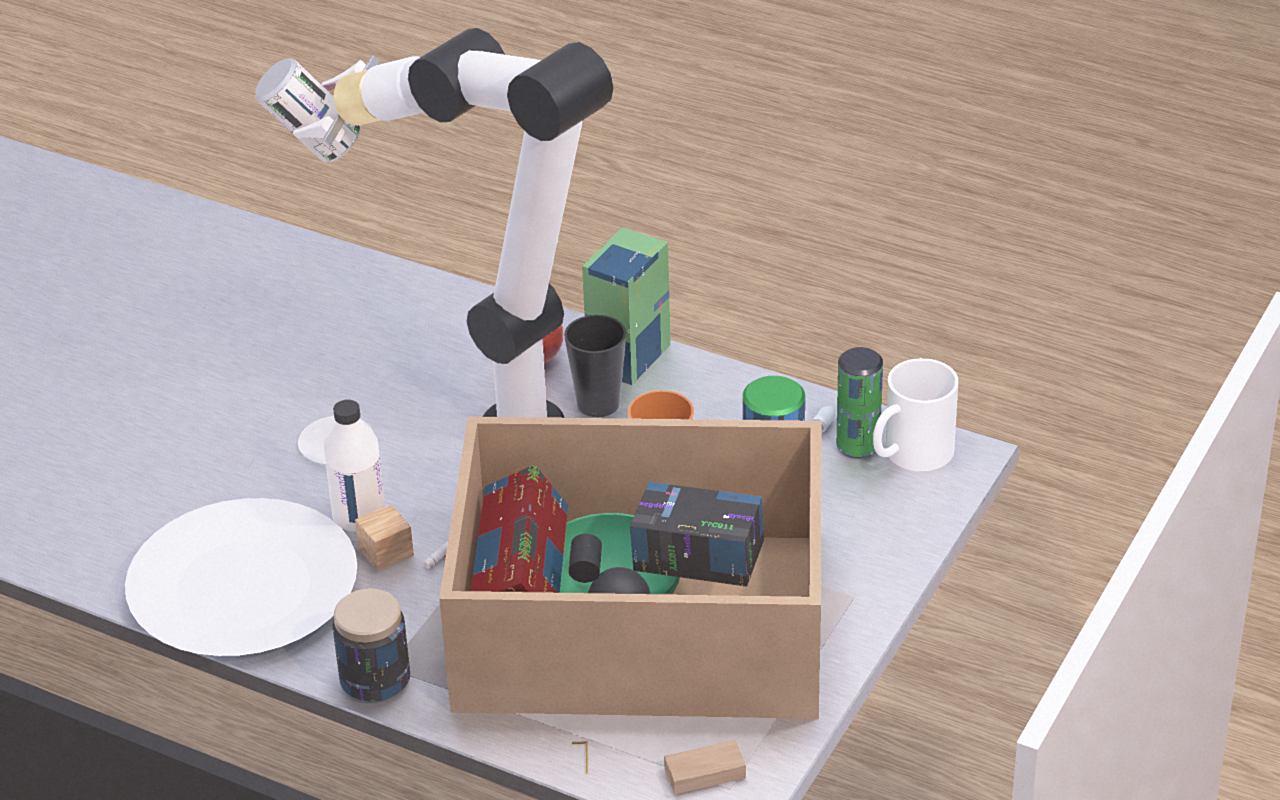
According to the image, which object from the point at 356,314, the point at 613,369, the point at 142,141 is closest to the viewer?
the point at 613,369

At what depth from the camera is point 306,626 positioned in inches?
122.27

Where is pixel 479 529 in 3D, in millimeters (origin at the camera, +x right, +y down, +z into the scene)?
(-179, 144, 3090)

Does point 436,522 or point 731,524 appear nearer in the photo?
point 731,524

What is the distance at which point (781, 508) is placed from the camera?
3.19m

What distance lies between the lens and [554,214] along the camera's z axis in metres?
3.09

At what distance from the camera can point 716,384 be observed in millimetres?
3448

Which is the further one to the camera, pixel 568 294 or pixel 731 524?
pixel 568 294

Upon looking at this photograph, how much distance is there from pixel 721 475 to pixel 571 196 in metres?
2.01

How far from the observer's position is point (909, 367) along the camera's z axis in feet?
10.85

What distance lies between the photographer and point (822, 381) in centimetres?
467.1

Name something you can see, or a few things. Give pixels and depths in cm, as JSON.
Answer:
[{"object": "box", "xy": [697, 533], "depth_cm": 297.2}, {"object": "cup", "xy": [596, 362], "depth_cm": 333.7}]

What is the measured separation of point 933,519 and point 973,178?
1.98 meters

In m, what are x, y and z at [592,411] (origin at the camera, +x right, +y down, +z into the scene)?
(-0.058, 0.014, 3.398)

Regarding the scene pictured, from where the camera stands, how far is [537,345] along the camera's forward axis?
325.6 centimetres

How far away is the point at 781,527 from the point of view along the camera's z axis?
3210mm

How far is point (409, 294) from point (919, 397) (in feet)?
2.31

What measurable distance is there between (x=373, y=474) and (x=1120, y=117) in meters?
2.48
